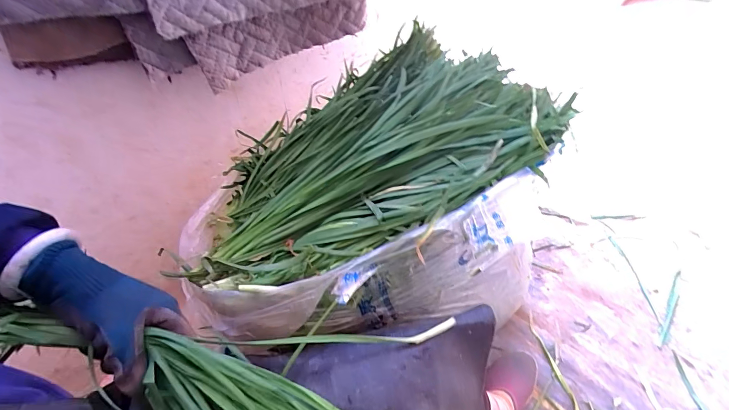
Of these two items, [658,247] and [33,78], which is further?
[658,247]

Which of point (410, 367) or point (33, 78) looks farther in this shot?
point (33, 78)

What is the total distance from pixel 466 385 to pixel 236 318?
0.882 ft

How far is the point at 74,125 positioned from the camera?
65.4cm

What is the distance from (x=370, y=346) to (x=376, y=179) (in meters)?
0.199

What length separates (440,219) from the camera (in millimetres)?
388

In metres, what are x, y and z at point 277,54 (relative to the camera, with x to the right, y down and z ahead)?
(-0.182, -0.318, 0.774)

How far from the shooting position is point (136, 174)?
755 millimetres

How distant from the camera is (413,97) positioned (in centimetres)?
51.8

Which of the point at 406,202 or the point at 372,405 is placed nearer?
the point at 372,405

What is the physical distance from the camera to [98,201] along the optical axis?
0.730 metres

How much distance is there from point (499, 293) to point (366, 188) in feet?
1.108

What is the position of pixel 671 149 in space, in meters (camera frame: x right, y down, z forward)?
(0.966, -0.176, 1.110)

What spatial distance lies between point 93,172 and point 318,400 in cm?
65.1

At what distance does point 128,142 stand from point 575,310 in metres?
1.028

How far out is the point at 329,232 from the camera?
1.400 ft

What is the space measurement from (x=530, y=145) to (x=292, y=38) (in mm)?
569

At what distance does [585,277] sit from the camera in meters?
0.898

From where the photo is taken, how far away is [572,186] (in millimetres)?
1053

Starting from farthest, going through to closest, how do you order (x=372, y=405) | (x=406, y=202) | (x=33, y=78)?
1. (x=33, y=78)
2. (x=406, y=202)
3. (x=372, y=405)

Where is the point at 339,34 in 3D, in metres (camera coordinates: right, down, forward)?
(-0.053, -0.369, 0.790)

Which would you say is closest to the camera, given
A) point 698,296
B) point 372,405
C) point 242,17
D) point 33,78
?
point 372,405

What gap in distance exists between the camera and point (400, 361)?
1.219ft
